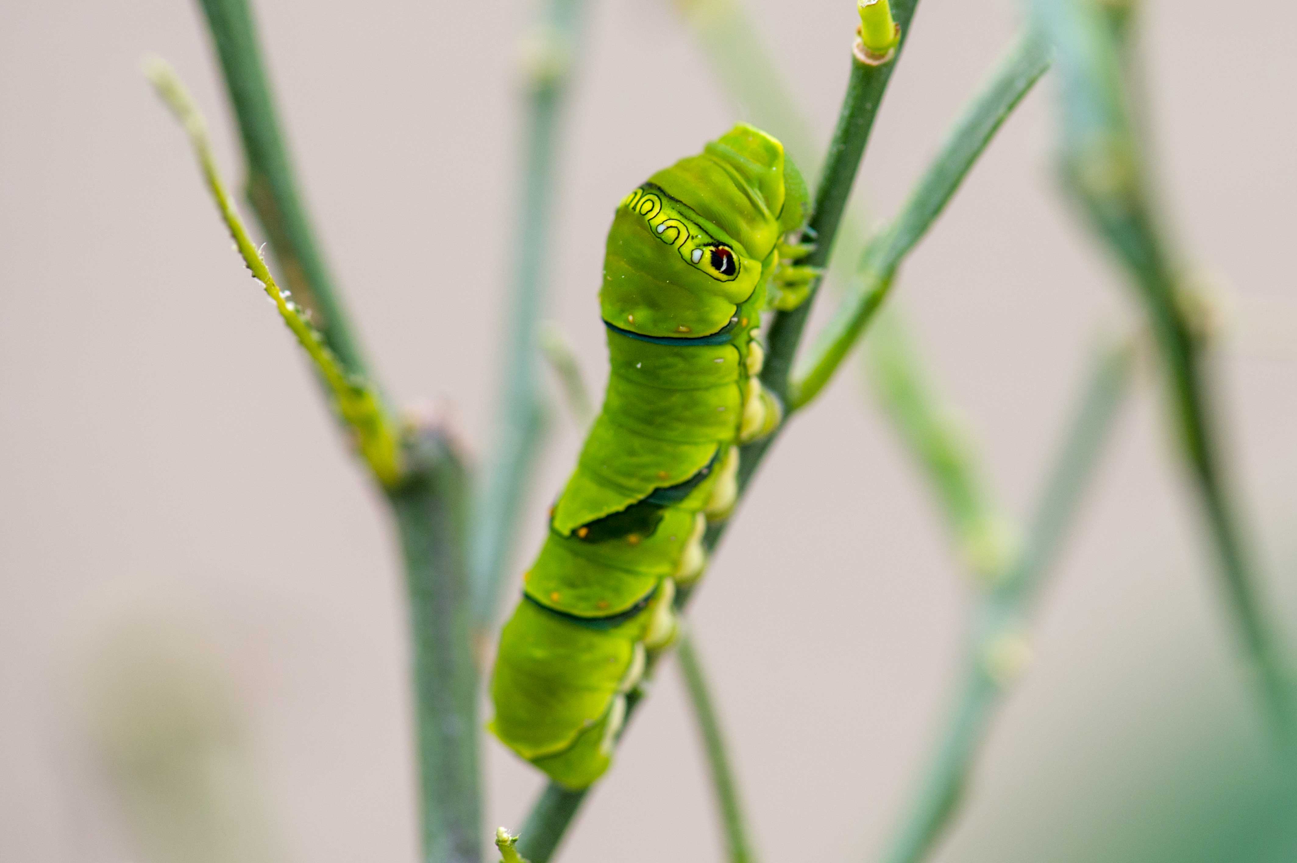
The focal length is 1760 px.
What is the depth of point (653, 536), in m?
0.12
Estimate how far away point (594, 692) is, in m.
0.12
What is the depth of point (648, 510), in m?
0.12
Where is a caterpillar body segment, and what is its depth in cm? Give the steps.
Pixel: (647, 447)
Edge pixels: (549, 774), (751, 130)
Size in the image = sqrt((751 - 549)^2 + (774 - 130)^2) = 675 px
True size ≈ 4.6 cm
Depth = focal length * true size / size in the image = 1760 * 4.6 / 675 = 12.0 cm
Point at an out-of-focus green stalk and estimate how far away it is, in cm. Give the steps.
Pixel: (918, 214)
Edge pixels: (791, 406), (1038, 38)
Size in the image = sqrt((1038 - 791)^2 + (406 - 38)^2) = 443 px
True size ≈ 2.5 cm
Depth = focal length * true size / size in the image = 1760 * 2.5 / 443 = 9.9 cm
